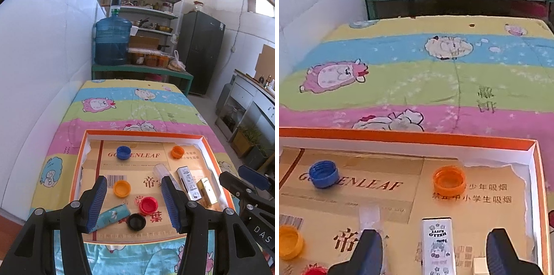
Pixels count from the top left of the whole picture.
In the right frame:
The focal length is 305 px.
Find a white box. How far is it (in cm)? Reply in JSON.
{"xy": [439, 263], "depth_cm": 22.3}
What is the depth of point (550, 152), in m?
0.33
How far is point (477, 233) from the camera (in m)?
0.25
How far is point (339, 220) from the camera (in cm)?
26.4
